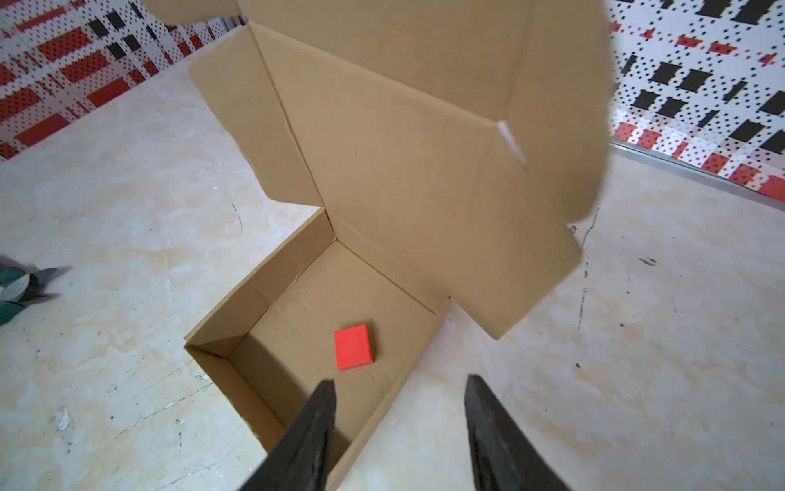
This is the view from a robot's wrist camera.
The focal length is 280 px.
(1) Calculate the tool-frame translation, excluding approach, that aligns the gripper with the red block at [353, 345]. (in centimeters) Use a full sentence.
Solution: To line the gripper up with the red block at [353, 345] in its own frame, it should move 3.7 cm to the left and 9.9 cm down.
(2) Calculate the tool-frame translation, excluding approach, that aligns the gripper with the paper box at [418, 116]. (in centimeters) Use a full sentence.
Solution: In gripper coordinates, pointing the fingers straight at the paper box at [418, 116] calls for a shift of 1.0 cm to the right and 7.9 cm up.
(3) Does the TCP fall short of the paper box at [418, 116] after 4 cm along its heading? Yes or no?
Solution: yes
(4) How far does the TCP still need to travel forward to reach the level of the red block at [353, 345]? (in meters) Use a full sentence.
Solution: Measured along the approach axis, the fingertips are short of the red block at [353, 345] by 0.115 m.
